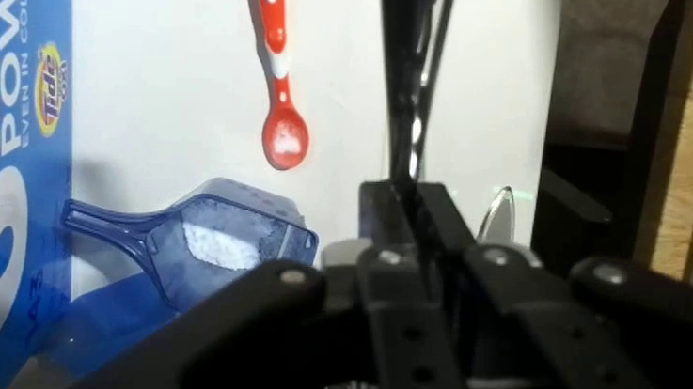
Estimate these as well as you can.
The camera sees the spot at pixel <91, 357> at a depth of 37.4 centimeters.
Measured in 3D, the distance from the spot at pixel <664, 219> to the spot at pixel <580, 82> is 103.5 centimeters.
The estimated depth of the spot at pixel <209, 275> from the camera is 38.6 centimeters.
